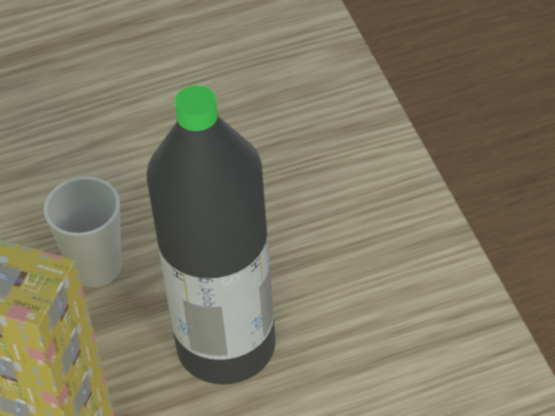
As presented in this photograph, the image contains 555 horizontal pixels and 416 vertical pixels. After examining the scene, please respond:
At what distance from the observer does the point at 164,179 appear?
1088mm

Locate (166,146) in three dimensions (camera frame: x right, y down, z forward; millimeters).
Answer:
(-81, -45, 1084)

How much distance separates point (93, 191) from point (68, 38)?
288 mm

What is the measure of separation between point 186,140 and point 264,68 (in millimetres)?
451

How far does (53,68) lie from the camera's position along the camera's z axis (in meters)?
1.51

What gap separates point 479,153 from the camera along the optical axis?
246.8 cm

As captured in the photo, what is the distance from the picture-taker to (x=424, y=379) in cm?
126.2

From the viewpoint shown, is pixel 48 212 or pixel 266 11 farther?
pixel 266 11

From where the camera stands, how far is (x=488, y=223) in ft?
7.79

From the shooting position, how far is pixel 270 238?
4.477 ft

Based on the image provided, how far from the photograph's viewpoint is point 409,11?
2.69 meters

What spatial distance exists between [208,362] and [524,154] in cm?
132.6

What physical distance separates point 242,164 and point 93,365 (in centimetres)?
18.3

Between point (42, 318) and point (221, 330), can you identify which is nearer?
point (42, 318)

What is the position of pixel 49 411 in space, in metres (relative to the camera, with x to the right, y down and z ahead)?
(-0.162, 0.145, 1.047)

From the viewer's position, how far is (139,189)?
1409 millimetres

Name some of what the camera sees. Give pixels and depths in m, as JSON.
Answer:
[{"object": "cup", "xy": [85, 215], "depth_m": 1.333}]
